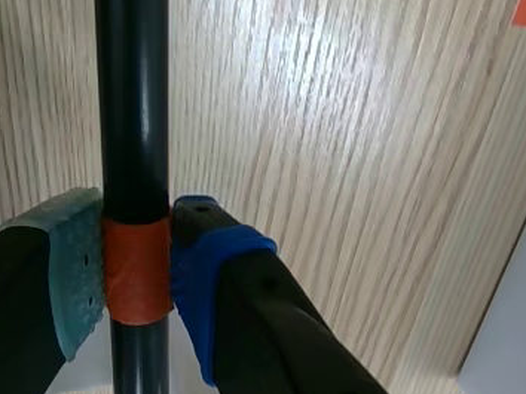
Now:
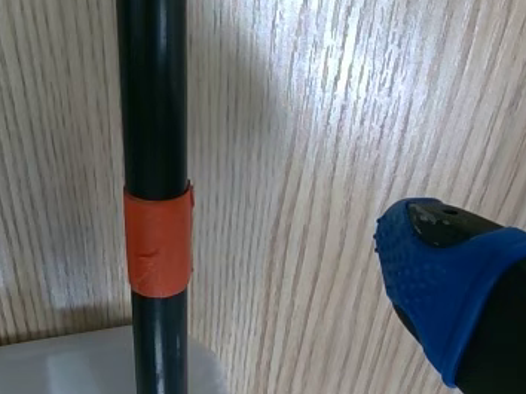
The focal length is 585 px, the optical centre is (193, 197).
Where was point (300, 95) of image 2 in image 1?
[275, 67]
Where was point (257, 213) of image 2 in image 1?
[233, 173]
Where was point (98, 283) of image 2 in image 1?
hidden
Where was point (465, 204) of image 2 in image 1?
[415, 175]
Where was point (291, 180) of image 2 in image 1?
[264, 144]
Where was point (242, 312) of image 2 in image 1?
hidden
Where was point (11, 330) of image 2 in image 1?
hidden
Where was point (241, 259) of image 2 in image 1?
hidden
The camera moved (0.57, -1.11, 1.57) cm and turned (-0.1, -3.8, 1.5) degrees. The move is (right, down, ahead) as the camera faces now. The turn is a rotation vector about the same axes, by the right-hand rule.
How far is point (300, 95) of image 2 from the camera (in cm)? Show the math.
In image 1: (275, 67)
Lens distortion: small
Corrected for the turn = (275, 67) rotated by (0.1, 3.8, -1.5) degrees = (312, 62)
Shift in y = 62 - 95 = -33 px
Pixels from centre = 62 - 197 = -135 px
Depth = (focal length · move down - pixels from centre · move ahead) / shift = (585 · (-1.11) - (-135) · 1.57) / (-33) = (-649.35 - (-211.95)) / (-33) = -437.4 / (-33) = 13.3 cm
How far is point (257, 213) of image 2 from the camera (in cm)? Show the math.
In image 1: (233, 173)
Lens distortion: small
Corrected for the turn = (233, 173) rotated by (0.1, 3.8, -1.5) degrees = (272, 170)
Shift in y = 170 - 213 = -43 px
Pixels from centre = 170 - 197 = -27 px
Depth = (focal length · move down - pixels from centre · move ahead) / shift = (585 · (-1.11) - (-27) · 1.57) / (-43) = (-649.35 - (-42.39)) / (-43) = -606.96 / (-43) = 14.1 cm
